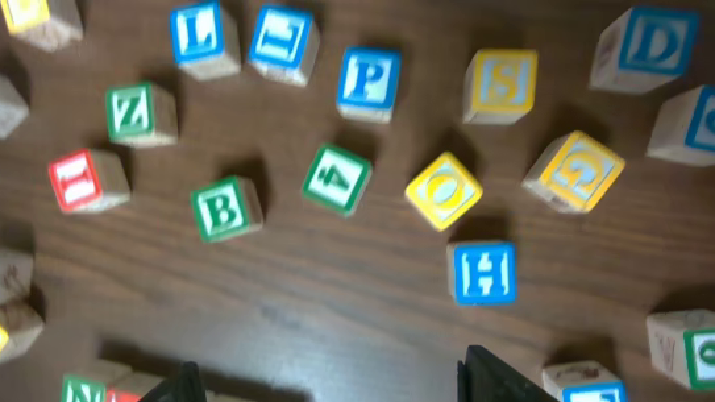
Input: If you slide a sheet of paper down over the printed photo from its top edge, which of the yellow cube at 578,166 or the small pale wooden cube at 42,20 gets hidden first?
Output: the small pale wooden cube
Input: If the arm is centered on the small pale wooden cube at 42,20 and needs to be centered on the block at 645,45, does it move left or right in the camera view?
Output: right
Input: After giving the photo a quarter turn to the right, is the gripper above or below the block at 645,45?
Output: above
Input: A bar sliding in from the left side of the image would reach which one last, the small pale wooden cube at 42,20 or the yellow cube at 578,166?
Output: the yellow cube
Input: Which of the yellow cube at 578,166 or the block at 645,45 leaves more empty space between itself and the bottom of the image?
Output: the block
